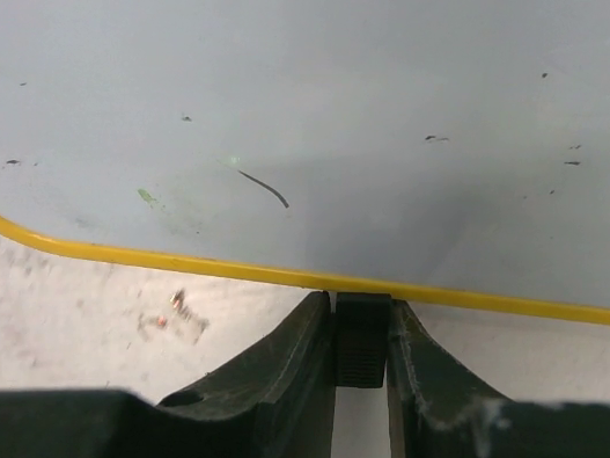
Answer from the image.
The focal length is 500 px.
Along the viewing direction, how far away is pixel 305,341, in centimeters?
I'd say 10 centimeters.
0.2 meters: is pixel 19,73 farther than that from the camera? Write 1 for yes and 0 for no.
0
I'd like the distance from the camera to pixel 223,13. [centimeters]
That's 8 centimeters.
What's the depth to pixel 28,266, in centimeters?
Looks like 17 centimeters.
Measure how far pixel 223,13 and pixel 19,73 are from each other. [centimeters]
They're about 4 centimeters apart.
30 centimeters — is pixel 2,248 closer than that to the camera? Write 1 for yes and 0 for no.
1
